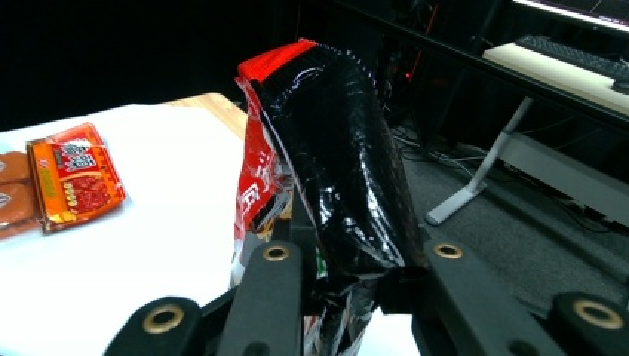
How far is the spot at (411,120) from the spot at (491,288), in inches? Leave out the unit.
86

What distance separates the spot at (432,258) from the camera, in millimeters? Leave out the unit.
72

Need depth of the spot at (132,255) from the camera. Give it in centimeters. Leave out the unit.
36

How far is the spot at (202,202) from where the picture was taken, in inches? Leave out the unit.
17

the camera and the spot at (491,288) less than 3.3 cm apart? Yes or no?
no

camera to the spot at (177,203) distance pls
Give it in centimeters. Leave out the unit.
43

